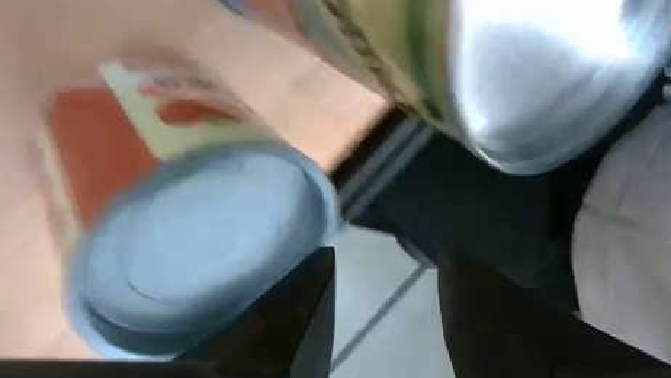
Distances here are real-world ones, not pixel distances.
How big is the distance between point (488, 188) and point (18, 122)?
503 millimetres

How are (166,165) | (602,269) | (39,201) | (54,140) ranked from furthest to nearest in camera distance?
(602,269)
(39,201)
(54,140)
(166,165)

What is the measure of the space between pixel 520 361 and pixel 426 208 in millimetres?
488

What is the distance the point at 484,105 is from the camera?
69 millimetres

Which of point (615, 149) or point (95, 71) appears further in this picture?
point (615, 149)

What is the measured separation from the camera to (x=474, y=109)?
0.068 meters

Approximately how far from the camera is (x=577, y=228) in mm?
625

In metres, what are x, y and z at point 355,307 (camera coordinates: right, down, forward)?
(0.068, 0.409, 1.633)

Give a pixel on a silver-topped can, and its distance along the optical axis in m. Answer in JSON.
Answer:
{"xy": [527, 34], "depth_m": 0.067}

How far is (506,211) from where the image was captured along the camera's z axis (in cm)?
56.9

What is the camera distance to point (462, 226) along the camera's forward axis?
0.566 meters

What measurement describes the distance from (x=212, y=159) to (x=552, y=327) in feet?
0.216

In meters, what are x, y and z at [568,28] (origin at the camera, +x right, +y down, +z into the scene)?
(0.036, -0.025, 0.072)

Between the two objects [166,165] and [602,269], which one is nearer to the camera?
[166,165]

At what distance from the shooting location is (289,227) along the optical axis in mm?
118

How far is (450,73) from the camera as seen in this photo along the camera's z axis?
6.2 centimetres

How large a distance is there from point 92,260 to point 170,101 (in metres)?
0.039

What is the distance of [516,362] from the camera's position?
0.220 ft
